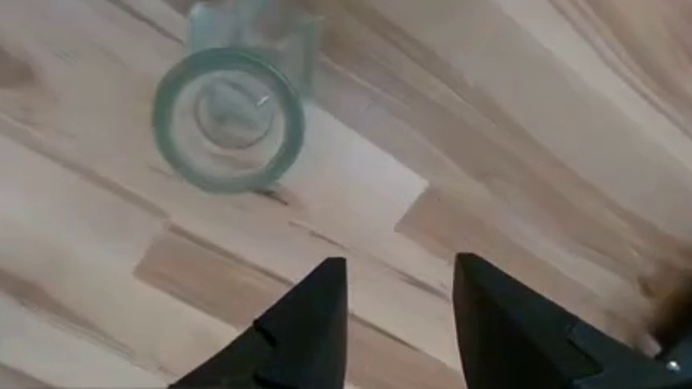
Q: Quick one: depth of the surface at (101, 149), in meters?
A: 0.259m.
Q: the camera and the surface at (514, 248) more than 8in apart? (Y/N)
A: Y.
